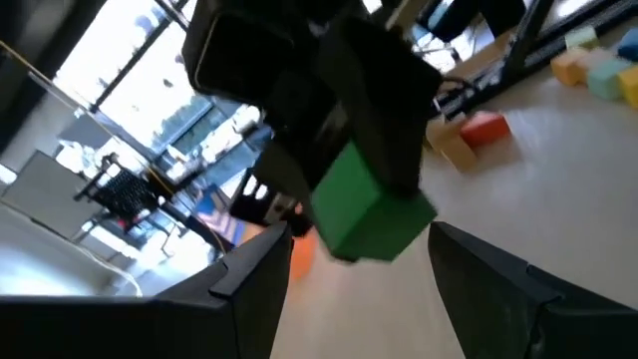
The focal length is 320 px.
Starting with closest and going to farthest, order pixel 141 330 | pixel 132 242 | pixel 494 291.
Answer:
pixel 141 330 < pixel 494 291 < pixel 132 242

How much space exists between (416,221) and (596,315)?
0.065 m

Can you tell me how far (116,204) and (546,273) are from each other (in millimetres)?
2593

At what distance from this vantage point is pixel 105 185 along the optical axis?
2.112 metres

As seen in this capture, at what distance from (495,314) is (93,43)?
3.764 meters

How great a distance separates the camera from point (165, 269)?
3.565 m

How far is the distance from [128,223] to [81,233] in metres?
2.375

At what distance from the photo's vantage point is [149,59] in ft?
9.839

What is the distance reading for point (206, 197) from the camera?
2914mm

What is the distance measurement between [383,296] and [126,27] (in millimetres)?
3416

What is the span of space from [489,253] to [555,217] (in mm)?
292

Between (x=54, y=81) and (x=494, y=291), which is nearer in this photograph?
(x=494, y=291)

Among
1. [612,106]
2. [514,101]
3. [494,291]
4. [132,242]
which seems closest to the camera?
[494,291]

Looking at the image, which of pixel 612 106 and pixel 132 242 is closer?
pixel 612 106

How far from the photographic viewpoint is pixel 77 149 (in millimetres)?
3384

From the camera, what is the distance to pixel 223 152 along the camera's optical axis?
2.021 m

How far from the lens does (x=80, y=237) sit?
4034mm

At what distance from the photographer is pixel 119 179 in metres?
2.078

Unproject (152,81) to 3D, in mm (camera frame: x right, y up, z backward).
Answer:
(-1651, 987, -3112)

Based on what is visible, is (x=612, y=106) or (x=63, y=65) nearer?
(x=612, y=106)

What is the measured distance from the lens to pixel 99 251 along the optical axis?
13.626 ft

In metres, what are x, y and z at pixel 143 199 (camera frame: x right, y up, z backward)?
(-1.214, -0.115, -2.178)

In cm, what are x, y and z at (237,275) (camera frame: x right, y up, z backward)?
(-1.8, -2.0, -6.9)
